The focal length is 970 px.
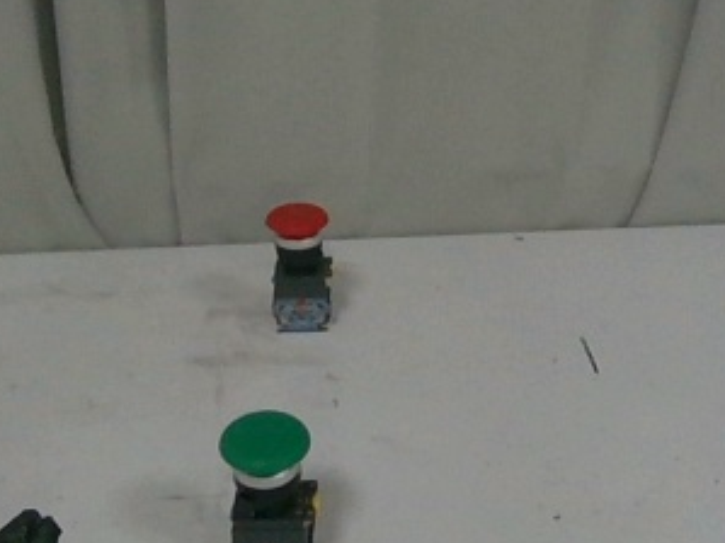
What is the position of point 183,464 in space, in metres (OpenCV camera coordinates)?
(-0.095, 0.102, 0.504)

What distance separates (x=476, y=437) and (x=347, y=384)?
8.6 cm

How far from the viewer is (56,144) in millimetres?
646

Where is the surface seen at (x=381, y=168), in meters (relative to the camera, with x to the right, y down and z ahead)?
(0.013, -0.072, 0.679)

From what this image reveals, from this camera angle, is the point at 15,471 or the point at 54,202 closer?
the point at 15,471

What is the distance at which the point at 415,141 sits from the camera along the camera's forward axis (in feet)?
2.191

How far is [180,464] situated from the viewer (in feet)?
1.653

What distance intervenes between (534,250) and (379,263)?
0.371ft

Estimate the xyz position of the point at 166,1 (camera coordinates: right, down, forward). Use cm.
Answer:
(-12.1, -16.6, 59.4)

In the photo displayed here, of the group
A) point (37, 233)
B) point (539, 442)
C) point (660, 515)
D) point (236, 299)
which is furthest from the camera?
point (37, 233)

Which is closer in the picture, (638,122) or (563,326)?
(563,326)

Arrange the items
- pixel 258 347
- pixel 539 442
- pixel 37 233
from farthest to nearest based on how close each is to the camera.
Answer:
pixel 37 233, pixel 258 347, pixel 539 442

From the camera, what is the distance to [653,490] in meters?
0.484

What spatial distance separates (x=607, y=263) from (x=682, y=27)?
0.540 feet

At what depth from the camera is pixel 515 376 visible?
0.570m

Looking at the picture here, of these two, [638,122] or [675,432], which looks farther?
[638,122]

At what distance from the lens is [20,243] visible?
70.0 centimetres

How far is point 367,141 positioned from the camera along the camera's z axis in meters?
0.664

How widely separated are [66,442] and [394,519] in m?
0.187

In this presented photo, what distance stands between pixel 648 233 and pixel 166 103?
36.2 cm

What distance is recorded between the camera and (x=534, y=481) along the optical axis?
0.491 m

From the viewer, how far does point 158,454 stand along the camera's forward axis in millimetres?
510

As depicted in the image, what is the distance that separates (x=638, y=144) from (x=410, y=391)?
0.856 feet
